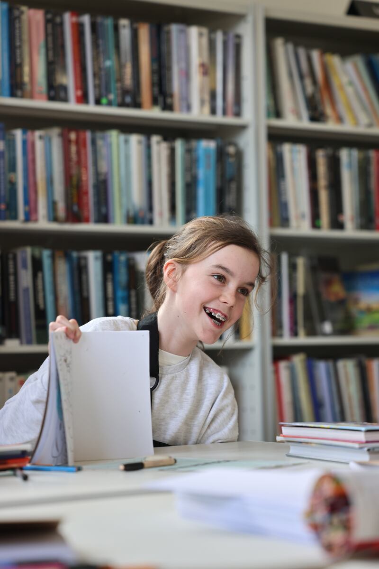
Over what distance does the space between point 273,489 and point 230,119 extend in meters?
1.88

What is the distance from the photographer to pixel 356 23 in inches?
102

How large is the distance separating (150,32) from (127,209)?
1.96 feet

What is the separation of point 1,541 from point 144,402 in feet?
2.02

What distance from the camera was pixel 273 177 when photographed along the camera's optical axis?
2.46 metres

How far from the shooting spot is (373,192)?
2604 mm

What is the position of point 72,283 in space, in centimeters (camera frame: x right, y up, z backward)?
(-37, 0, -218)

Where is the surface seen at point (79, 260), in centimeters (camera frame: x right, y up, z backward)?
(-35, 8, -219)

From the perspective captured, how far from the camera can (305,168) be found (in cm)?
250

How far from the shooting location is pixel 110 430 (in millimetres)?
1230

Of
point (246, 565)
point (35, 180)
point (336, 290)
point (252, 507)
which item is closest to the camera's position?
point (246, 565)

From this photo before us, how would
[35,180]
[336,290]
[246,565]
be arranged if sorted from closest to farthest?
[246,565] → [35,180] → [336,290]

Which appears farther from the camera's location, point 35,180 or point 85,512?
point 35,180

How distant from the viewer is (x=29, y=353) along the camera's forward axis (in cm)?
238

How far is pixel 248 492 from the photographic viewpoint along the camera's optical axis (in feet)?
2.13

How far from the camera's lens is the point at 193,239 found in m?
1.67

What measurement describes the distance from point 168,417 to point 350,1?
1.99 m

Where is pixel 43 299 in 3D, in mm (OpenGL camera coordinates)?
(-451, -45, -2137)

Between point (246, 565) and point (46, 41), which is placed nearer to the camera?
point (246, 565)

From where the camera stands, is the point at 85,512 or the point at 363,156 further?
the point at 363,156

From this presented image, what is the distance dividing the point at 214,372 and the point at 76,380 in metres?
0.58

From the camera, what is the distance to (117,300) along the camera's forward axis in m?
2.23

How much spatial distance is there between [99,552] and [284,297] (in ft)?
6.28
